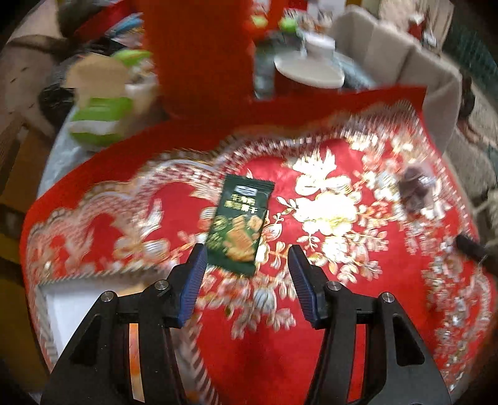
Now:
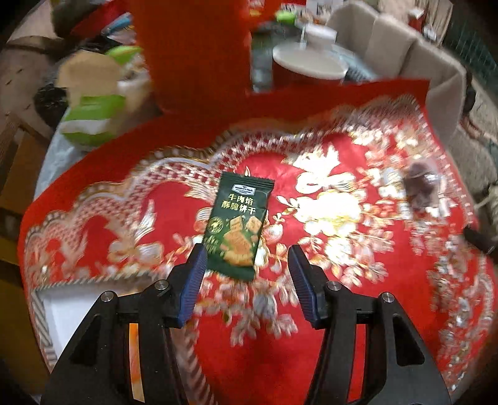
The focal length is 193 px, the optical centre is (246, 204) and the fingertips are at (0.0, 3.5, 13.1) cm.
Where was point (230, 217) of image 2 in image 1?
[233, 216]
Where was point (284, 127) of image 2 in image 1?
[284, 132]
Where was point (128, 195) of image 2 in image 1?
[135, 194]
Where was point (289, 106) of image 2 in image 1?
[289, 113]
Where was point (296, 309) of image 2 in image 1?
[294, 303]
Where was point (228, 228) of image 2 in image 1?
[231, 226]
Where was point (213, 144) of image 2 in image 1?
[217, 148]
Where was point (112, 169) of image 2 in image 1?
[119, 169]
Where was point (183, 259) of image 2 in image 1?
[185, 257]
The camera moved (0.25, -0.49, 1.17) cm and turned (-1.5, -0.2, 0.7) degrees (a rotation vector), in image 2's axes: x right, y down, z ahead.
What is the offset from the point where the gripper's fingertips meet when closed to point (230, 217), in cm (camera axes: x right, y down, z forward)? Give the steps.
In image 1: (233, 216)
Lens distortion: small
With the camera's turn undone = (233, 216) rotated by (1.5, 0.2, -0.7) degrees = (234, 211)
Disparity in y = 211 − 217 = -6 px, too small to triangulate
Depth by eye ≈ 16.8 cm
Right of the camera = (x − centre x) × depth ÷ focal length = (230 − 246) × 16.8 ÷ 193 = -1.4 cm
Down from the camera = (y − centre y) × depth ÷ focal length = (217 − 204) × 16.8 ÷ 193 = 1.1 cm
From the fingertips = (right, down, depth) − fingertips = (-1.4, 1.1, 16.8) − (0.0, 3.5, 13.1) = (-1.4, -2.4, 3.7) cm
Between the fingers? no
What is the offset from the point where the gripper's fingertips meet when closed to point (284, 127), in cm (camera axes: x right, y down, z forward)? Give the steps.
In image 1: (284, 132)
Lens distortion: small
With the camera's turn undone = (284, 132) rotated by (1.5, 0.2, -0.7) degrees = (284, 126)
Disparity in y = 126 − 127 = -1 px, too small to triangulate
Depth by eye ≈ 20.4 cm
Right of the camera ≈ 4.3 cm
Down from the camera ≈ -8.8 cm
From the fingertips = (right, down, depth) − fingertips = (4.3, -8.8, 20.4) − (0.0, 3.5, 13.1) = (4.3, -12.3, 7.3) cm
Between the fingers? no
